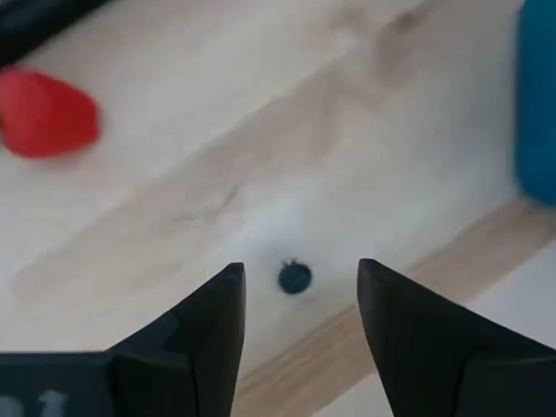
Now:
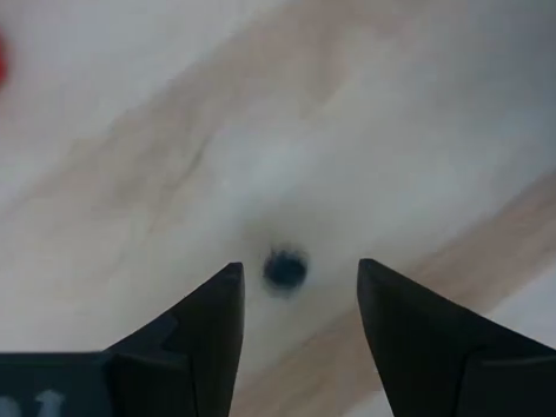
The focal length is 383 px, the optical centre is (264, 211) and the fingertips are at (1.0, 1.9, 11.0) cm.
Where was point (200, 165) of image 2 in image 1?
[233, 200]
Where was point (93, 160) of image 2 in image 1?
[153, 196]
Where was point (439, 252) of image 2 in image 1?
[412, 267]
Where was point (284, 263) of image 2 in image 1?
[294, 272]
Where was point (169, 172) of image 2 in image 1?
[209, 205]
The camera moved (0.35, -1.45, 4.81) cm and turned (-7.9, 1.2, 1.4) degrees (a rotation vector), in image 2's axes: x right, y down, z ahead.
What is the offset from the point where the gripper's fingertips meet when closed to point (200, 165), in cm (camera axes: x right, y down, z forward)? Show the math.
In image 1: (233, 200)
Lens distortion: small
Without the rotation = (233, 200) rotated by (7.9, -1.2, -1.4) degrees = (224, 147)
Shift in x = 224 − 200 = 24 px
Pixels from centre = 224 − 264 = -40 px
Depth = (focal length × move right − pixels from centre × move ahead) ÷ shift = (383 × 0.35 − (-40) × 4.81) ÷ 24 = (134.05 − (-192.4)) ÷ 24 = 326.45 ÷ 24 = 13.6 cm
Right of the camera = (x − centre x) × depth ÷ focal length = (200 − 264) × 13.6 ÷ 383 = -2.3 cm
Down from the camera = (y − centre y) × depth ÷ focal length = (165 − 211) × 13.6 ÷ 383 = -1.6 cm
From the fingertips = (right, down, depth) − fingertips = (-2.3, -1.6, 13.6) − (1.0, 1.9, 11.0) = (-3.3, -3.5, 2.6) cm
Between the fingers? no
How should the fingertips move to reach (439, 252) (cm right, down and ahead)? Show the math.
In image 1: (412, 267)
Lens distortion: small
Without the rotation = (412, 267) rotated by (7.9, -1.2, -1.4) degrees = (402, 210)
Shift in y = 210 − 252 = -42 px
Pixels from centre = 210 − 211 = -1 px
Depth = (focal length × move down − pixels from centre × move ahead) ÷ shift = (383 × (-1.45) − (-1) × 4.81) ÷ (-42) = (-555.35 − (-4.81)) ÷ (-42) = -550.54 ÷ (-42) = 13.1 cm
Right of the camera = (x − centre x) × depth ÷ focal length = (439 − 264) × 13.1 ÷ 383 = 6.0 cm
Down from the camera = (y − centre y) × depth ÷ focal length = (252 − 211) × 13.1 ÷ 383 = 1.4 cm
From the fingertips = (right, down, depth) − fingertips = (6.0, 1.4, 13.1) − (1.0, 1.9, 11.0) = (5.0, -0.5, 2.1) cm
Between the fingers? no
